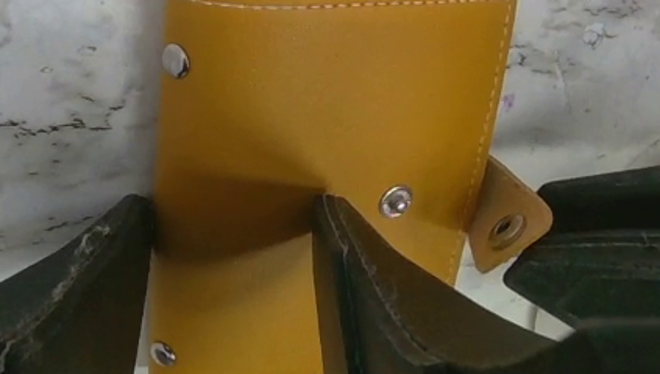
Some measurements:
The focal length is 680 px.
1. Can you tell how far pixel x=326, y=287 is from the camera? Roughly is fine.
Roughly 120 mm.
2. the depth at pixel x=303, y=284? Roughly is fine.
Roughly 162 mm.
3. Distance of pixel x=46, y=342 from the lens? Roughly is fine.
Roughly 72 mm.
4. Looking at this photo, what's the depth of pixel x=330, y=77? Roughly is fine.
Roughly 136 mm.
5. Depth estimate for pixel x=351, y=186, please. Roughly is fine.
Roughly 153 mm.
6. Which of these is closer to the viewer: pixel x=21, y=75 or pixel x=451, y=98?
Pixel x=21, y=75.
